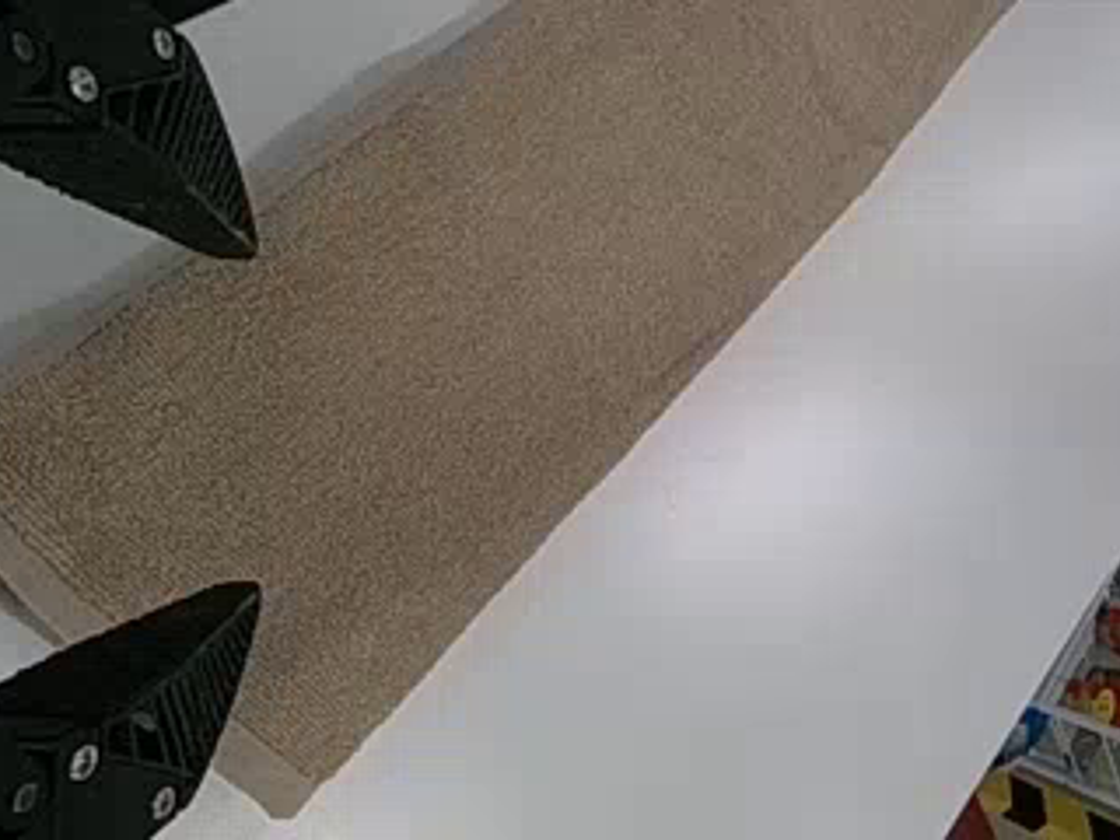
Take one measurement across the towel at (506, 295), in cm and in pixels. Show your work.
Physical size: about 16.6 cm
Endpoints: (330, 135), (649, 424)
Size in the image = sqrt((649 - 330)^2 + (424 - 135)^2) = 430 px
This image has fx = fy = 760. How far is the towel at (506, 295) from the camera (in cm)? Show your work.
Distance = focal length * physical size / size in the image = 760 * 16.6 / 430 = 29.3 cm
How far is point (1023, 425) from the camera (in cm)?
50.7
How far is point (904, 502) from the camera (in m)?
0.443
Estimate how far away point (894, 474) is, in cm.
43.6
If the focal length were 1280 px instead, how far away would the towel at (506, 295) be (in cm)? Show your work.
Distance = focal length * physical size / size in the image = 1280 * 16.6 / 430 = 49.4 cm
